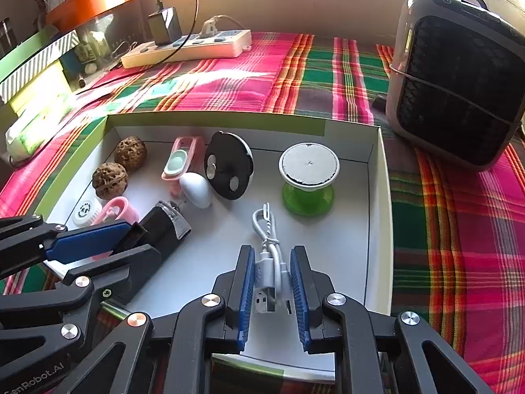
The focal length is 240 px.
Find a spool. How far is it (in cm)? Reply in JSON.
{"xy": [307, 166], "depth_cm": 13.2}
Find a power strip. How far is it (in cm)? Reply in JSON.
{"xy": [226, 44], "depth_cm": 30.7}
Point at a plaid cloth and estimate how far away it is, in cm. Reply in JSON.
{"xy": [464, 261], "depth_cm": 11.9}
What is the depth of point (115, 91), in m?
0.305
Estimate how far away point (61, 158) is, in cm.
22.0
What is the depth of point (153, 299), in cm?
12.2
